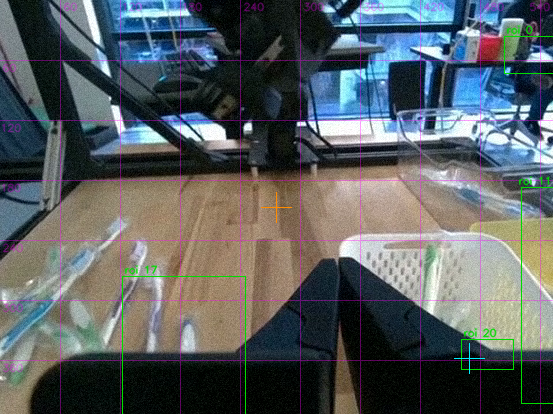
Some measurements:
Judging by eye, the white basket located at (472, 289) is 0.34 meters from the camera.
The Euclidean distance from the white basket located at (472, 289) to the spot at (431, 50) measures 2.53 meters.
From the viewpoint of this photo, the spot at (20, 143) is 2.91 meters away.
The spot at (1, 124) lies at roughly 2.75 meters from the camera.
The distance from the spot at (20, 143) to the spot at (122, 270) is 3.04 meters.
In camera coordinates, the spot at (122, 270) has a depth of 0.45 meters.
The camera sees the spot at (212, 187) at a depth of 0.63 meters.
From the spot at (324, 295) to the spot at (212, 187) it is 0.57 meters.
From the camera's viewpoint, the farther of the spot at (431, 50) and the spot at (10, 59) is the spot at (10, 59).
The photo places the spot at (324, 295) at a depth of 0.08 meters.
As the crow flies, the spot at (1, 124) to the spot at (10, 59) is 0.59 meters.
